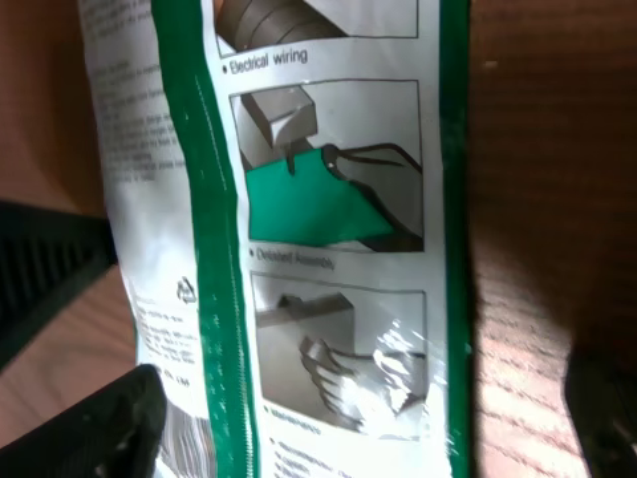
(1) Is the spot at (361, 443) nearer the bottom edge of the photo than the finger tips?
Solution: Yep.
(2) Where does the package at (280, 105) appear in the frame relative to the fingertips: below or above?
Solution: In the frame, the package at (280, 105) is above the fingertips.
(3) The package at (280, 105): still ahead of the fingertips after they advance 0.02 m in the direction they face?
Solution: yep
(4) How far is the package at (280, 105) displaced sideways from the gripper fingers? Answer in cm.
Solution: 1.9 cm to the left, approximately.
